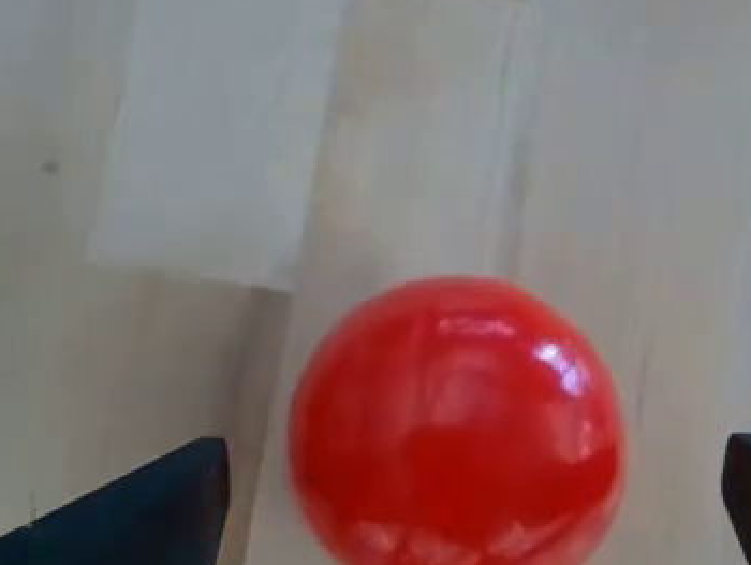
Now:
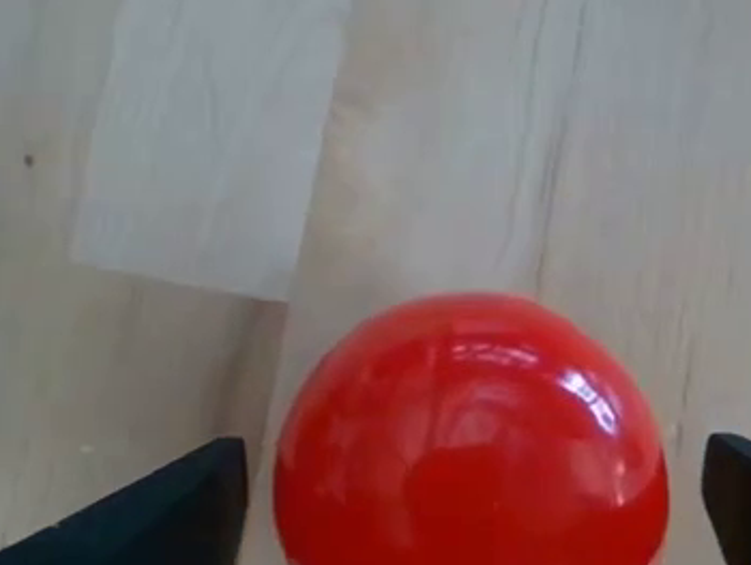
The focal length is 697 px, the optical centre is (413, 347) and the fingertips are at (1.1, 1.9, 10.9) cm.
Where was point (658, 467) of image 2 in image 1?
[617, 425]
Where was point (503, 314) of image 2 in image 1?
[483, 293]
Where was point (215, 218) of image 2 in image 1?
[223, 217]
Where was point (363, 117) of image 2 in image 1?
[354, 124]
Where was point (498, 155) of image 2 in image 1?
[475, 158]
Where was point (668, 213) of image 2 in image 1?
[623, 210]
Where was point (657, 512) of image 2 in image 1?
[617, 461]
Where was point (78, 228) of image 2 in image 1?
[95, 229]
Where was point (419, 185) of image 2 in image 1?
[406, 185]
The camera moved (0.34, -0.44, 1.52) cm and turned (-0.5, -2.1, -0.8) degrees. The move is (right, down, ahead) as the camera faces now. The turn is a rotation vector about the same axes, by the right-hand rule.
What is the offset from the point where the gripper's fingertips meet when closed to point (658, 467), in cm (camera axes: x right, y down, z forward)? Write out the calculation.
Same point in image 1: (617, 425)
Lens distortion: small
Corrected for the turn = (617, 425) rotated by (0.5, 2.1, 0.8) degrees = (644, 423)
Disparity in y = 423 − 467 = -44 px
Pixels from centre = 423 − 347 = 76 px
Depth = (focal length × move down − pixels from centre × move ahead) / disparity = (697 × (-0.44) − 76 × 1.52) / (-44) = (-306.68 − 115.52) / (-44) = -422.2 / (-44) = 9.6 cm
Right of the camera = (x − centre x) × depth / focal length = (658 − 413) × 9.6 / 697 = 3.4 cm
Down from the camera = (y − centre y) × depth / focal length = (467 − 347) × 9.6 / 697 = 1.7 cm
From the fingertips = (right, down, depth) − fingertips = (3.4, 1.7, 9.6) − (1.1, 1.9, 10.9) = (2.3, -0.2, -1.3) cm
Would closing now pinch that exact spot? maybe
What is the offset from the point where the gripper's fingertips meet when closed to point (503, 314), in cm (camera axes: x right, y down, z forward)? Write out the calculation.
Same point in image 1: (483, 293)
Lens distortion: small
Corrected for the turn = (483, 293) rotated by (0.5, 2.1, 0.8) degrees = (510, 288)
Disparity in y = 288 − 314 = -26 px
Pixels from centre = 288 − 347 = -59 px
Depth = (focal length × move down − pixels from centre × move ahead) / disparity = (697 × (-0.44) − (-59) × 1.52) / (-26) = (-306.68 − (-89.68)) / (-26) = -217 / (-26) = 8.3 cm
Right of the camera = (x − centre x) × depth / focal length = (503 − 413) × 8.3 / 697 = 1.1 cm
Down from the camera = (y − centre y) × depth / focal length = (314 − 347) × 8.3 / 697 = -0.4 cm
From the fingertips = (right, down, depth) − fingertips = (1.1, -0.4, 8.3) − (1.1, 1.9, 10.9) = (0.0, -2.3, -2.6) cm
Would closing now pinch that exact spot? no
